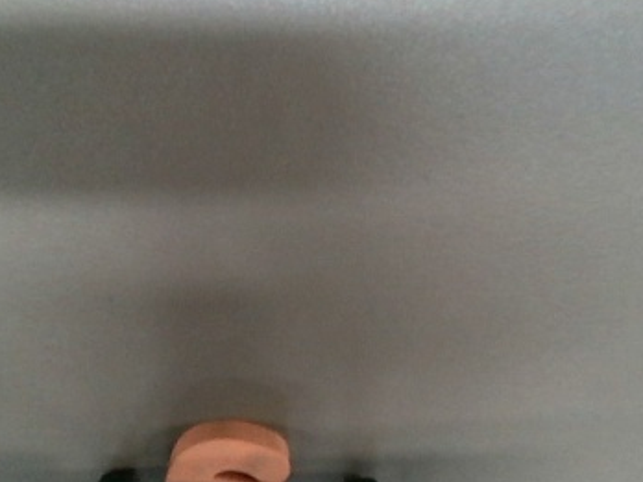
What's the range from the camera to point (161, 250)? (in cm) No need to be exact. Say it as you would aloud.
Fourteen centimetres.
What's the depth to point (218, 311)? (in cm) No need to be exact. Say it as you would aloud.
Fourteen centimetres.
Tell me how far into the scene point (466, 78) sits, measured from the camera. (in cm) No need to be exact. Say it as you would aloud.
Thirteen centimetres.
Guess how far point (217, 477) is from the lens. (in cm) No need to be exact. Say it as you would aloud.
Fourteen centimetres.
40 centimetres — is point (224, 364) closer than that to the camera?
Yep.
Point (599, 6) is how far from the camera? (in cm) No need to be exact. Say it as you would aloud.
Thirteen centimetres.
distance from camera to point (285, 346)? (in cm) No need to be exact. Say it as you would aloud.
Fourteen centimetres.
